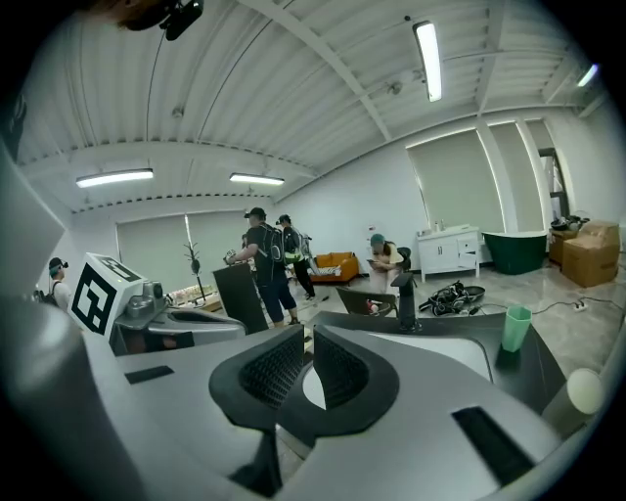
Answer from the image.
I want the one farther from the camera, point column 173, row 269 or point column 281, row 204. point column 281, row 204
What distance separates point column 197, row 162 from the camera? 1.97m
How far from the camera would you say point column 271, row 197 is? 4.71m
